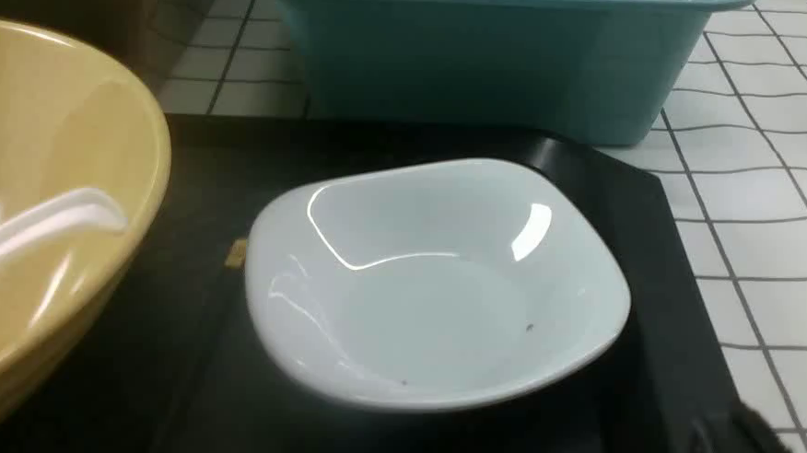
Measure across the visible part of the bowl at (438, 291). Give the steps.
Physical span: about 13.0 cm
Edge pixels: (252, 317), (615, 260)
Apparent span = sqrt((615 - 252)^2 + (317 - 260)^2) = 367 px
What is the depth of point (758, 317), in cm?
34.4
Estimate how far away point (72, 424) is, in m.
0.28
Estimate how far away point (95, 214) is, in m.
0.26
